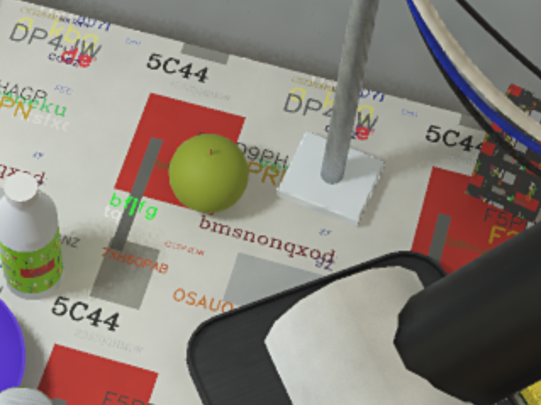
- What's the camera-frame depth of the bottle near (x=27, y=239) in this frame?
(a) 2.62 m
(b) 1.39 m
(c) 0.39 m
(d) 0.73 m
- b
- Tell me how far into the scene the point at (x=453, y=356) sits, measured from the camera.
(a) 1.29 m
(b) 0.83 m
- b
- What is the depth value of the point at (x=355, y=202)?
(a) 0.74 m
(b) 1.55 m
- b
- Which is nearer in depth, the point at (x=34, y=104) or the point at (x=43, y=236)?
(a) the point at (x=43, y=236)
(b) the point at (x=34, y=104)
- a
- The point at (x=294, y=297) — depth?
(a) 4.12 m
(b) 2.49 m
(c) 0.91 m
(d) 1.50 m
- d
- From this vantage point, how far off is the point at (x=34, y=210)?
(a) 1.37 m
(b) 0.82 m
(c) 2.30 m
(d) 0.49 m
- a
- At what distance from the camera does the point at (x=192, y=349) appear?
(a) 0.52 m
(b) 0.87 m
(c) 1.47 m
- c
